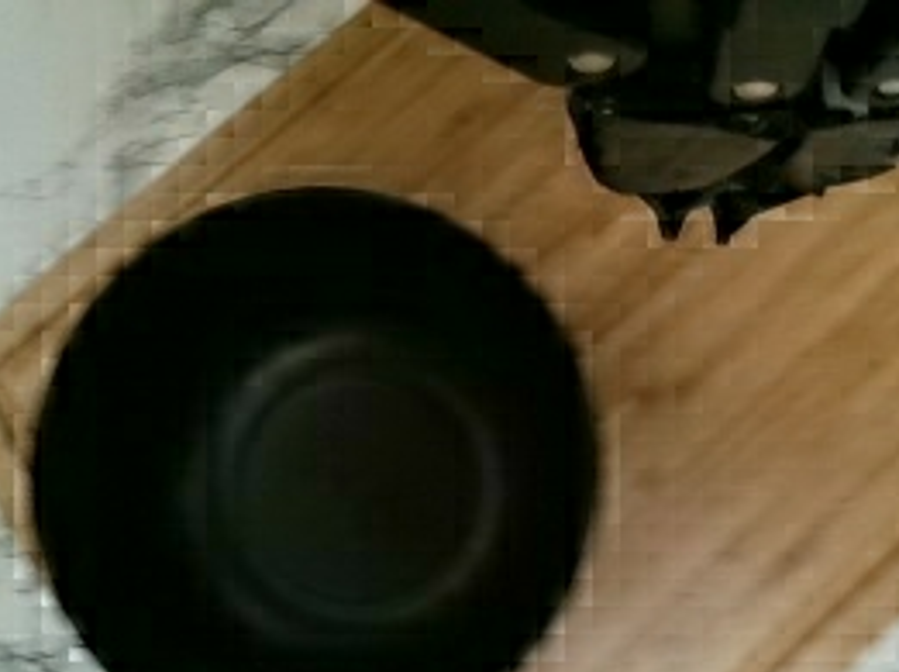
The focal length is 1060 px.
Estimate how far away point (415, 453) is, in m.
0.376
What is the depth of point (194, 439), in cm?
37.0
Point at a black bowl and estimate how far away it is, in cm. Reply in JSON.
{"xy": [315, 470], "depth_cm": 37.6}
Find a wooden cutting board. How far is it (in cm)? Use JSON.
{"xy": [852, 370], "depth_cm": 37.4}
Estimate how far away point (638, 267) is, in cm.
38.7
